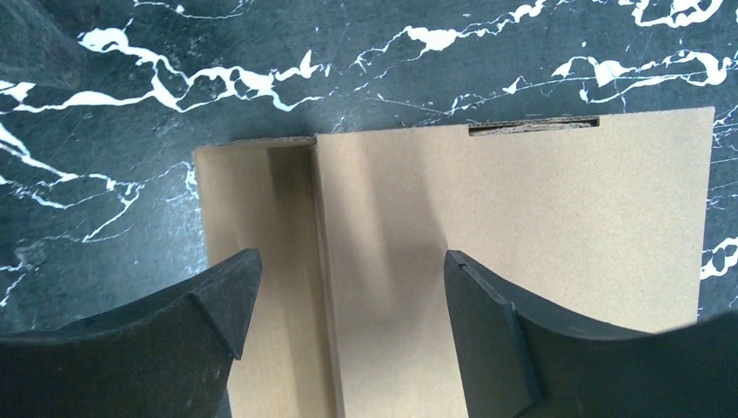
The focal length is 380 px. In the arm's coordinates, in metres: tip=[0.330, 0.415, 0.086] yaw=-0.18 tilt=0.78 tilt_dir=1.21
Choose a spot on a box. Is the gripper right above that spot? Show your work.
Box: pixel (565, 198)
Going straight down, the gripper lands at: (349, 257)
Error right in the image ≈ 0.094 m
Error up in the image ≈ 0.022 m
Image right, in the arm's axes = (cos(yaw), sin(yaw)) = (cos(-0.18), sin(-0.18)) = (0.984, -0.179)
Image up, in the arm's axes = (-sin(yaw), cos(yaw)) = (0.179, 0.984)
Move = error right × image right + error up × image up = 0.094 × (0.984, -0.179) + 0.022 × (0.179, 0.984) = (0.096, 0.005) m
New position = tip + move = (0.330, 0.415) + (0.096, 0.005) = (0.426, 0.420) m
Length of the move = √(0.096² + 0.005²) = 0.096 m
Lined up (within 0.02 m)? 0.096 ≥ 0.02, so no
